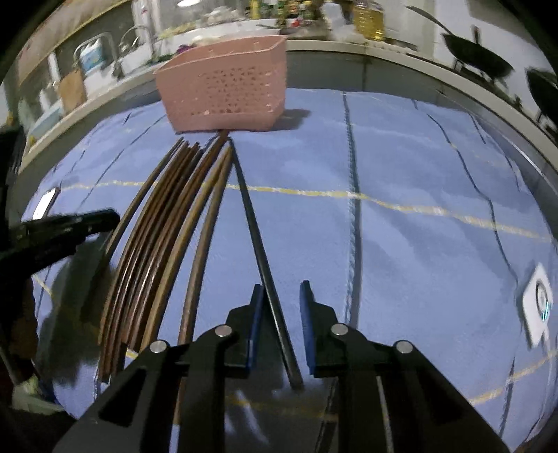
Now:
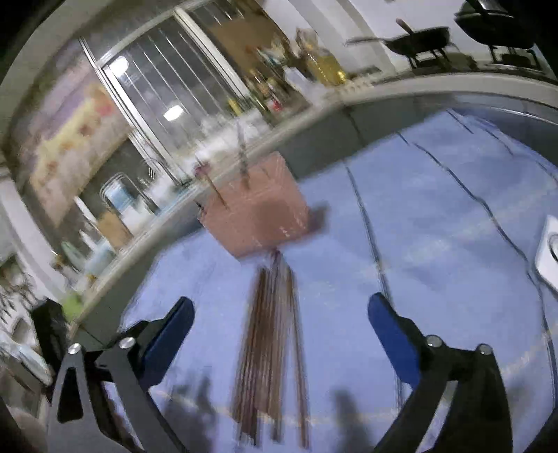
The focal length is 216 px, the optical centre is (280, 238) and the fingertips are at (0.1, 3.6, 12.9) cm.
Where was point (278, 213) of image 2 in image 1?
[248, 85]
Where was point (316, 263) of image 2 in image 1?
[271, 160]
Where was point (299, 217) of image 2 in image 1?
[271, 103]
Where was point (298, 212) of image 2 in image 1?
[273, 98]
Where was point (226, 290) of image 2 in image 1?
[144, 160]
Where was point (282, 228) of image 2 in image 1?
[245, 106]
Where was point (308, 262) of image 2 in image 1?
[260, 156]
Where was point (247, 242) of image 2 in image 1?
[196, 114]
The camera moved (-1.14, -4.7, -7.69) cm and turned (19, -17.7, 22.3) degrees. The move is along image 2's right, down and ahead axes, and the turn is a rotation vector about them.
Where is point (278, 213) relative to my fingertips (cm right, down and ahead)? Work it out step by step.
Match in image 1: (248, 85)
Lens distortion: too large to triangulate
Estimated depth ≈ 31.3 cm
Right of the camera = (x - centre x) · depth / focal length = (278 - 280) · 31.3 / 216 = -0.3 cm
Down from the camera = (y - centre y) · depth / focal length = (213 - 238) · 31.3 / 216 = -3.6 cm
Offset = (right, down, depth) - fingertips = (-0.3, -3.6, 31.3) - (0.1, 3.6, 12.9) = (-0.4, -7.2, 18.4) cm
If I closed now, would that point be between the fingertips? no
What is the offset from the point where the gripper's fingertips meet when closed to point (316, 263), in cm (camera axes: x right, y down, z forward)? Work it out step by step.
Match in image 1: (271, 160)
Lens distortion: too large to triangulate
Estimated depth ≈ 28.8 cm
Right of the camera = (x - centre x) · depth / focal length = (316 - 280) · 28.8 / 216 = 4.8 cm
Down from the camera = (y - centre y) · depth / focal length = (263 - 238) · 28.8 / 216 = 3.3 cm
Offset = (right, down, depth) - fingertips = (4.8, 3.3, 28.8) - (0.1, 3.6, 12.9) = (4.7, -0.3, 15.9) cm
If I closed now, would that point be between the fingertips? no
